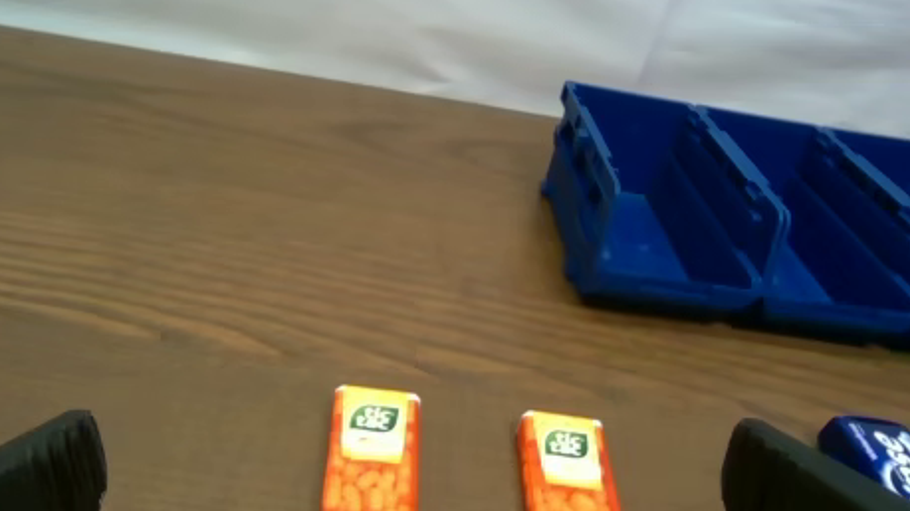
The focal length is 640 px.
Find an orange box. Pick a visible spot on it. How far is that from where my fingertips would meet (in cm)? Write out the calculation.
Where the fingertips would meet: at (401, 457), depth ≈ 9.6 cm
Orange box: at (371, 454), depth ≈ 26.1 cm
Forward = object depth − fingertip depth = 26.1 − 9.6 = 16.5 cm
Right of the fingertips ≈ -1.2 cm
Down from the fingertips ≈ 6.0 cm
Total distance = √(forward² + right² + down²) = √(16.5² + (-1.2)² + 6.0²) = 17.6 cm
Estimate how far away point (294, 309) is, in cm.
34.2
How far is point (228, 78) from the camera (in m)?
0.56
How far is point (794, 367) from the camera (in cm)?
36.8
